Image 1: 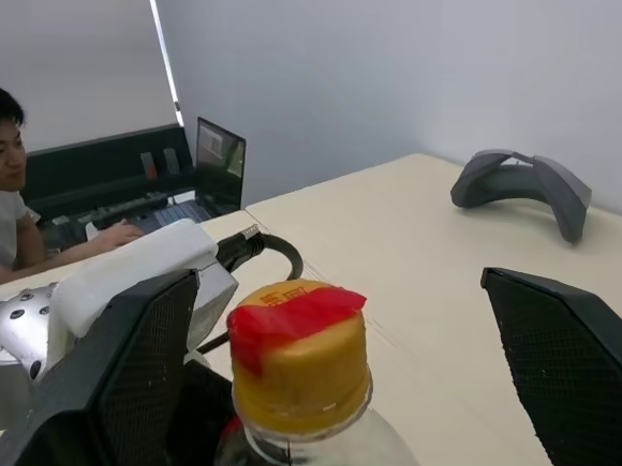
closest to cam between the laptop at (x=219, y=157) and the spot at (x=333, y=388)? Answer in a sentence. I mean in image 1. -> Of the spot at (x=333, y=388) and the laptop at (x=219, y=157), the one nearer the lens is the spot at (x=333, y=388).
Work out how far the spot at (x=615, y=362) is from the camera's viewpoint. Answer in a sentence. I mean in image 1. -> Looking through the camera, the spot at (x=615, y=362) is about 6.2 centimeters away.
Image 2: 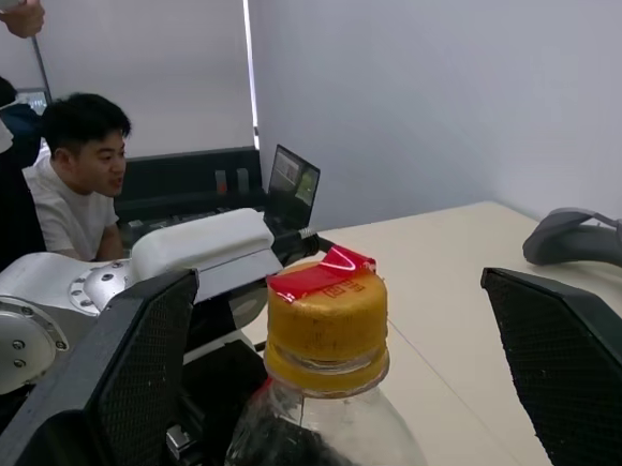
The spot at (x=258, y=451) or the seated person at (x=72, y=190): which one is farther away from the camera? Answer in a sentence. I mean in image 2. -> Comparing the seated person at (x=72, y=190) and the spot at (x=258, y=451), the more distant object is the seated person at (x=72, y=190).
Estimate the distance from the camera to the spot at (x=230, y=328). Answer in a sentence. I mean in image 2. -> Looking through the camera, the spot at (x=230, y=328) is about 16.6 centimeters away.
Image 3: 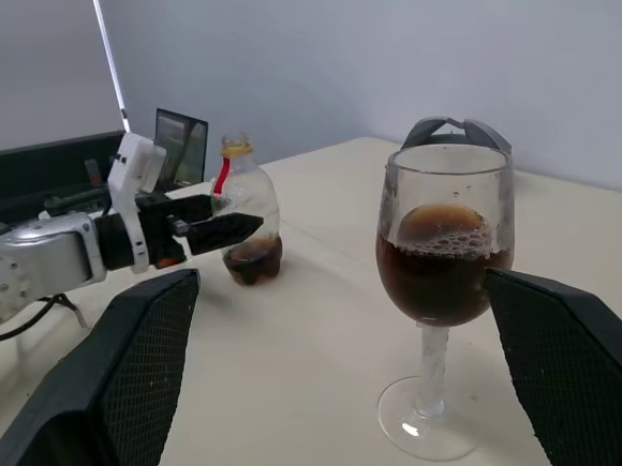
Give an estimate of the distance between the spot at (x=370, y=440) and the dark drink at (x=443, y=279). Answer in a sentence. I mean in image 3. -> Taking depth into account, the spot at (x=370, y=440) and the dark drink at (x=443, y=279) are 13.0 centimeters apart.
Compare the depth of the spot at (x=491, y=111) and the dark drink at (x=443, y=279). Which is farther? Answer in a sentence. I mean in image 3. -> Of the spot at (x=491, y=111) and the dark drink at (x=443, y=279), the one farther from the camera is the spot at (x=491, y=111).
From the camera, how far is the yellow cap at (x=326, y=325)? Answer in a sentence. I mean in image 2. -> The distance between the camera and the yellow cap at (x=326, y=325) comes out to 8.9 centimeters.
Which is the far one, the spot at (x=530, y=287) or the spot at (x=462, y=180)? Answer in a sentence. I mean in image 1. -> Looking at the spot at (x=530, y=287) and the spot at (x=462, y=180), the one further back is the spot at (x=462, y=180).
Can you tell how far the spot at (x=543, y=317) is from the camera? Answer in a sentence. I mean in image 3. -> The depth of the spot at (x=543, y=317) is 8.0 centimeters.
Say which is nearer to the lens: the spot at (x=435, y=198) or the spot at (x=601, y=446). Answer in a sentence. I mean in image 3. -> Of the spot at (x=601, y=446) and the spot at (x=435, y=198), the one nearer the lens is the spot at (x=601, y=446).
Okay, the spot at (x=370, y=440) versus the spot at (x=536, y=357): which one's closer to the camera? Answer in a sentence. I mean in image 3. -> In the depth comparison of the spot at (x=370, y=440) and the spot at (x=536, y=357), the closer one is the spot at (x=536, y=357).
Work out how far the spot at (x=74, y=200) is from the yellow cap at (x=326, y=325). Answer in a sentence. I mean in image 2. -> The spot at (x=74, y=200) and the yellow cap at (x=326, y=325) are 105.5 centimeters apart.
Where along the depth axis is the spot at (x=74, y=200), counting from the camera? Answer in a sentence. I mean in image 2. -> Looking through the camera, the spot at (x=74, y=200) is about 97.8 centimeters away.
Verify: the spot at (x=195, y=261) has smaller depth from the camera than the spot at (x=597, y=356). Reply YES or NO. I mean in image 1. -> NO
